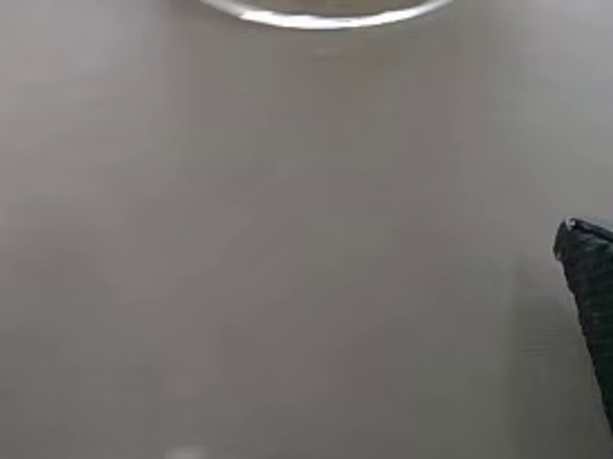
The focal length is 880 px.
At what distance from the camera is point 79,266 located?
113 millimetres

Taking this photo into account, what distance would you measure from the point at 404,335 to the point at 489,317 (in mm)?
11

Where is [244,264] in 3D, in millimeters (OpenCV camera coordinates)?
(-8, 4, 115)

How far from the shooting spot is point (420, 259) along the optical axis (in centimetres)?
11.7

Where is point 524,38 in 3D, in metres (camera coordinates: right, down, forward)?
(0.034, -0.031, 0.145)

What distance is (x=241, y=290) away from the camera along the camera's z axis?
112 mm

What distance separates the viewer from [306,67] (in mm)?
142

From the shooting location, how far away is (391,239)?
118mm

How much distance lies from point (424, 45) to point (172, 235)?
0.055 m

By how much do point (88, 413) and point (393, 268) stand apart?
0.139 feet

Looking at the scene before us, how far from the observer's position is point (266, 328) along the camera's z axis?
10.9cm

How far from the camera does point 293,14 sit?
145 millimetres

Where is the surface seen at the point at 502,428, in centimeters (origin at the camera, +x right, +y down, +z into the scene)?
(2.1, 2.2, 10.3)

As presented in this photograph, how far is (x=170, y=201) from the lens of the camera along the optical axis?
12.2cm

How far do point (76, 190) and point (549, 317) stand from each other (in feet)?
0.211

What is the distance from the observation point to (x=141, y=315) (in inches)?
4.27

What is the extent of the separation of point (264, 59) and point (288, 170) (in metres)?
0.025

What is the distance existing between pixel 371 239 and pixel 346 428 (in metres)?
0.027
